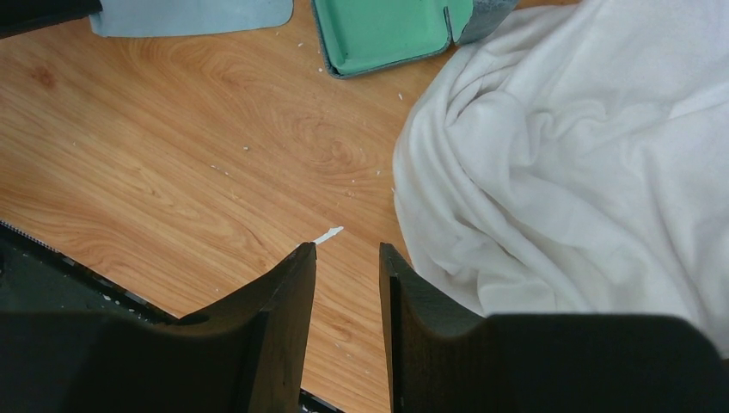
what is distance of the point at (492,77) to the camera 16.8 centimeters.
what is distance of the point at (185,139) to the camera 23.6 centimeters.
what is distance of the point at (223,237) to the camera 24.8 centimeters.
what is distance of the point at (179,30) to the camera 22.0 centimeters.
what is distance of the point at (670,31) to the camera 14.7 centimeters.
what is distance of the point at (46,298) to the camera 28.2 centimeters.
